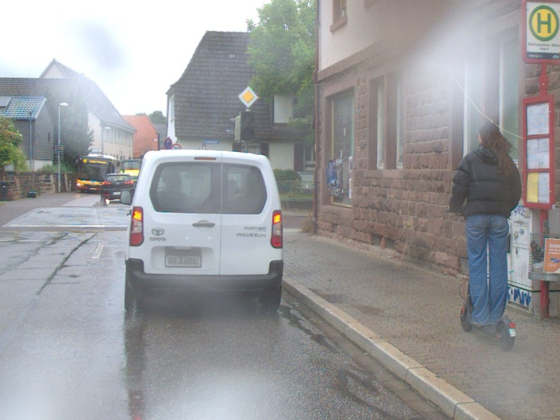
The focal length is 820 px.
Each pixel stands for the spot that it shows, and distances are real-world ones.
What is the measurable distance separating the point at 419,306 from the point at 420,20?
527 centimetres

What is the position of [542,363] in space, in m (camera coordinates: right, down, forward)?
(2.08, 1.16, 6.47)

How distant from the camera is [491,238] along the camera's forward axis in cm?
701

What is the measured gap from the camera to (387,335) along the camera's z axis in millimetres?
7711

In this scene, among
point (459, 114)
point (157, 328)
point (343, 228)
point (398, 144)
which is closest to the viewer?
point (157, 328)

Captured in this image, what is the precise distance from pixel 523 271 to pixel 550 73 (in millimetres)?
2743

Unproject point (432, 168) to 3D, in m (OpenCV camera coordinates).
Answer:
(2.33, -0.61, 12.45)

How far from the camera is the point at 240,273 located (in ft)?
29.4

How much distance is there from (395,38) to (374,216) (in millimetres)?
3249

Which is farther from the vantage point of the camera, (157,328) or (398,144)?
(398,144)

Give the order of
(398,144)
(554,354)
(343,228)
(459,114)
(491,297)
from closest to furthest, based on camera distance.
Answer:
(554,354)
(491,297)
(459,114)
(398,144)
(343,228)

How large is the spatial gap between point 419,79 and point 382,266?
9.50ft

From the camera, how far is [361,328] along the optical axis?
8.00m

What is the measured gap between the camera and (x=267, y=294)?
9.04 m

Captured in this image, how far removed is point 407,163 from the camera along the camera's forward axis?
44.6 ft

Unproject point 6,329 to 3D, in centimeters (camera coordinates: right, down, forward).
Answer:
(-271, 113, 839)

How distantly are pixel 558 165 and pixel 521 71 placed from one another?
217cm

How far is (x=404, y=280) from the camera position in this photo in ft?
37.2

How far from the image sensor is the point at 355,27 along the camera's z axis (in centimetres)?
1655

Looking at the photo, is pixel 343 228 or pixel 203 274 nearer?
pixel 203 274

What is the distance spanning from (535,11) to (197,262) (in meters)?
4.26

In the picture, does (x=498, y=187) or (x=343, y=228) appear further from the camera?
(x=343, y=228)

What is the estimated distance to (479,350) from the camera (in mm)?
6921
